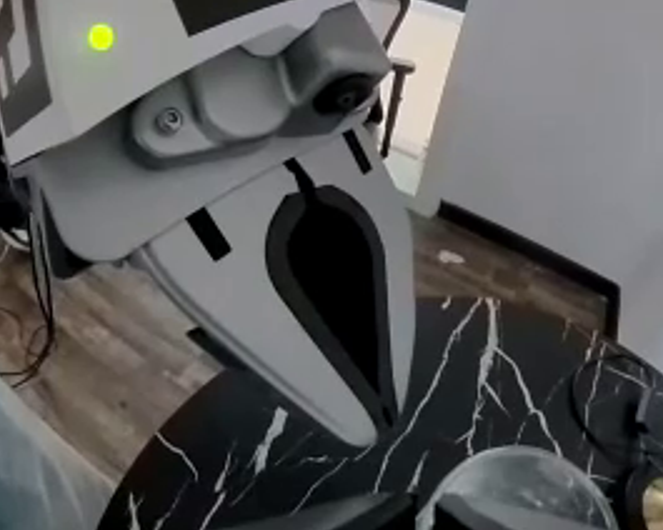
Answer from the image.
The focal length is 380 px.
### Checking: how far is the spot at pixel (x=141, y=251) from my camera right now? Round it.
Approximately 9cm

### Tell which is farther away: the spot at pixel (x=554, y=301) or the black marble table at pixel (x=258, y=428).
The spot at pixel (x=554, y=301)

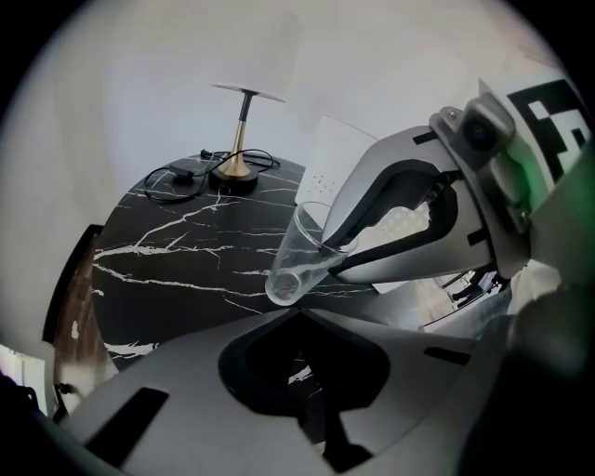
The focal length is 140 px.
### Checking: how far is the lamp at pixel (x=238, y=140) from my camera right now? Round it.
Approximately 28cm

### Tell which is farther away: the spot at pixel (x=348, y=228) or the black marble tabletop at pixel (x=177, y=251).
The black marble tabletop at pixel (x=177, y=251)

